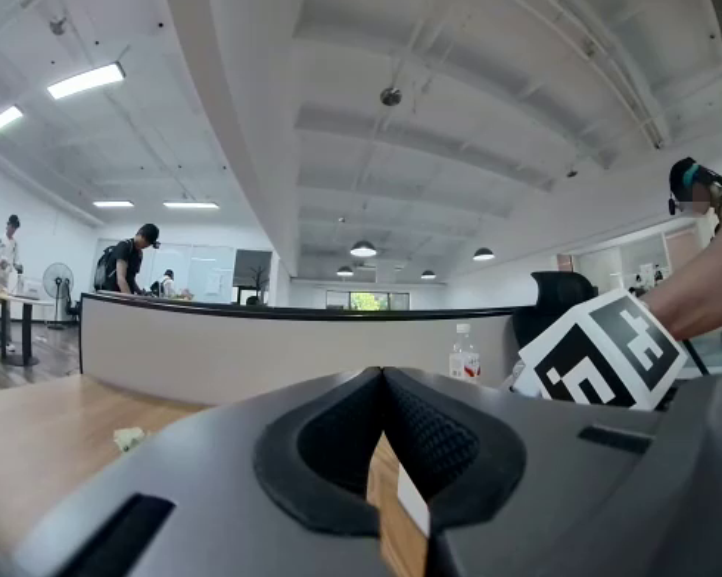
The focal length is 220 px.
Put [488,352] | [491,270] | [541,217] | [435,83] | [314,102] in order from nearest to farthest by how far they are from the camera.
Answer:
[488,352]
[435,83]
[314,102]
[541,217]
[491,270]

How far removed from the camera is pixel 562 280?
689 mm

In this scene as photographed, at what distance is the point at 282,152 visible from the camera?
2.49m

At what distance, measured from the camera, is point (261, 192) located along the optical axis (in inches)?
82.55

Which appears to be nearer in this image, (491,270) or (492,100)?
(492,100)

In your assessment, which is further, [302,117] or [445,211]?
[445,211]

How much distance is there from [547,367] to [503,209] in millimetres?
6059

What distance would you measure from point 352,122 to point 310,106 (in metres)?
0.66

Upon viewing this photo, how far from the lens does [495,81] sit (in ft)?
5.60

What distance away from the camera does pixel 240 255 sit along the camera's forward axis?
4.70 meters

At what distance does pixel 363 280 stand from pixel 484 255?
3.20 meters

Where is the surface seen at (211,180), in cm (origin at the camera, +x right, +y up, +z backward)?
(-301.0, 204.8, -368.5)

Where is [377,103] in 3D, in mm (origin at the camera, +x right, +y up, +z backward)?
(183, 2426, -2338)

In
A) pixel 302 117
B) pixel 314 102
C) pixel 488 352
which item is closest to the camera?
pixel 488 352

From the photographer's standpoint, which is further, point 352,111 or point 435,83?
point 352,111

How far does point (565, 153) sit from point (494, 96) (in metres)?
2.13

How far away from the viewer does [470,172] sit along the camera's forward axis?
3.55 metres

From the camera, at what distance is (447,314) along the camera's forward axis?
67.9 cm

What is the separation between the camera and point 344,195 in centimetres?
438.3

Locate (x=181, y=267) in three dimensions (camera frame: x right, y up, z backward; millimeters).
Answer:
(-4090, 380, -4392)

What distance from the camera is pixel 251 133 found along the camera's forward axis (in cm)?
140.1

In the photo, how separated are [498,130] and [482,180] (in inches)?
51.68

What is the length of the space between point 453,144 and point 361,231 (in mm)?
3215
